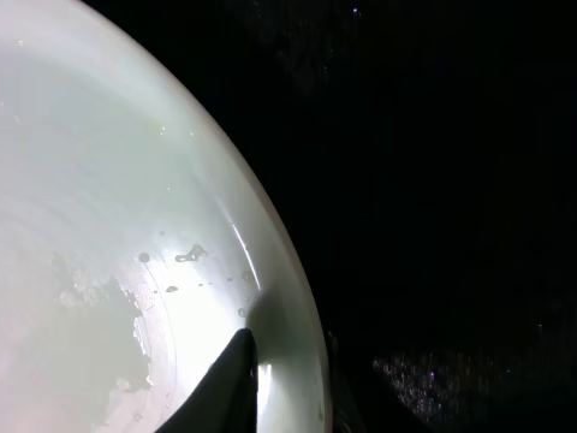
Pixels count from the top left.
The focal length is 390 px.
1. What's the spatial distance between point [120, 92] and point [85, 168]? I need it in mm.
Around 20 mm.
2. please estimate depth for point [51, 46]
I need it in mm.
Around 85 mm.
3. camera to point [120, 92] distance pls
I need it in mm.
Around 85 mm.
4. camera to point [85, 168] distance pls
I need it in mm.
Around 91 mm.
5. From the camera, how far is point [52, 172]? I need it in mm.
Around 93 mm.
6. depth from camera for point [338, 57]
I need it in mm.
Around 84 mm.
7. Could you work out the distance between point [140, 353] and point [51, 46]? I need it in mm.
Around 77 mm.
